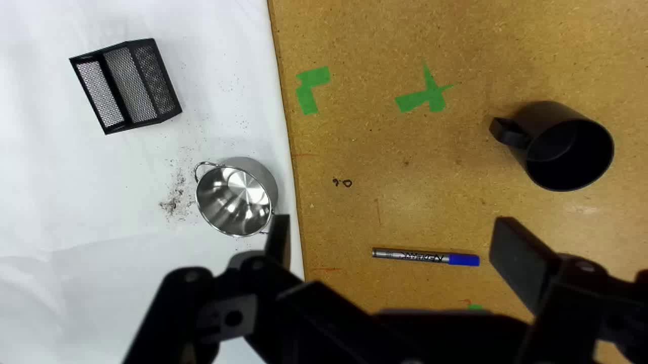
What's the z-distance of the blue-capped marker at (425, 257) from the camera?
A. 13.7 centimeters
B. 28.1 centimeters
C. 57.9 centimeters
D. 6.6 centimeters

C

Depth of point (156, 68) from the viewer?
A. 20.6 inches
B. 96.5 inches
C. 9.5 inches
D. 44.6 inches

A

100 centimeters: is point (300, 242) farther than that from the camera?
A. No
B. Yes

A

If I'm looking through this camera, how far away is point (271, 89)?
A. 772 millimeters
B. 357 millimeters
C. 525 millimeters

C

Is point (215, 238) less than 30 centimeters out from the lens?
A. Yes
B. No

B

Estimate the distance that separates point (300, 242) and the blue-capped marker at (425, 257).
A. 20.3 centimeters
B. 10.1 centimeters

A

